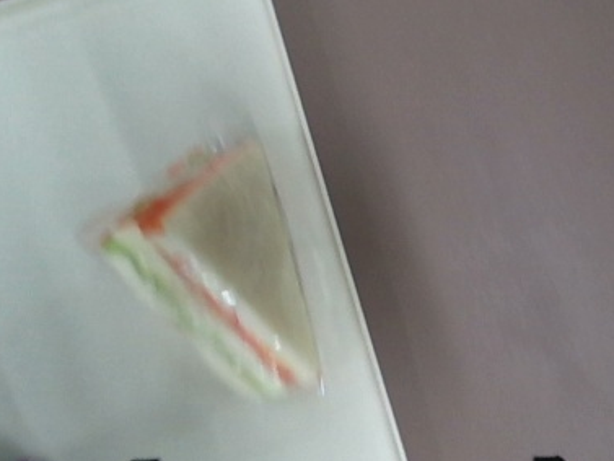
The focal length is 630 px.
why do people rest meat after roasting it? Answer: resting lets the juices settle back into the meat so it stays moist when you cut it.
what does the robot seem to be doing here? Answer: handling a packaged sandwich
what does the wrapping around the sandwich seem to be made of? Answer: clear plastic
What's the range from the camera to the tray seen at <46, 132>, in millimeters? Format: JSON Answer: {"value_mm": 404}
What is the depth value of the spot at <282, 258>, in millimeters? Format: JSON Answer: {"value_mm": 366}
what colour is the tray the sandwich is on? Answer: white
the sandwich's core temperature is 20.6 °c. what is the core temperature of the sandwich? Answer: the sandwich's core temperature is 20.6 °c.
